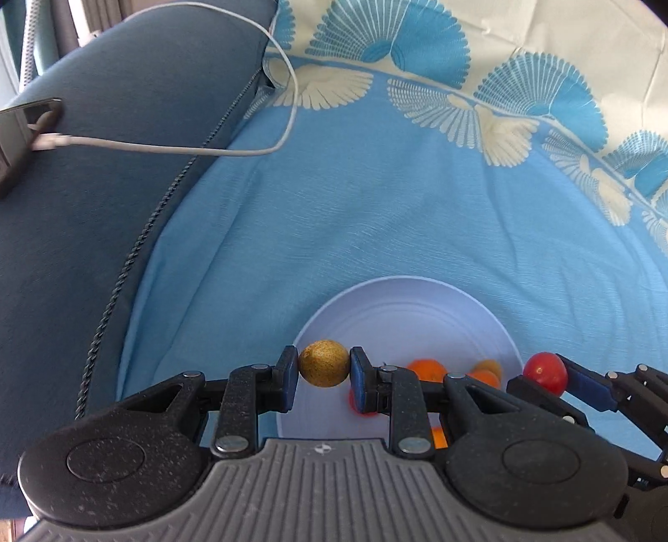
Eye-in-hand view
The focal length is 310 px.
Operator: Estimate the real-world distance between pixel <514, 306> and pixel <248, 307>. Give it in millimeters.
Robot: 245 mm
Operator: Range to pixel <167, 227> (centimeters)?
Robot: 24.7 cm
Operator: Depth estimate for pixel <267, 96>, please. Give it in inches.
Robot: 15.2 in
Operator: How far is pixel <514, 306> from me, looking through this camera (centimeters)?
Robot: 26.3 cm
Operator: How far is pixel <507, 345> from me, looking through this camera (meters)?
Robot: 0.219 m
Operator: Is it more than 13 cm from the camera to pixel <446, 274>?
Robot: yes
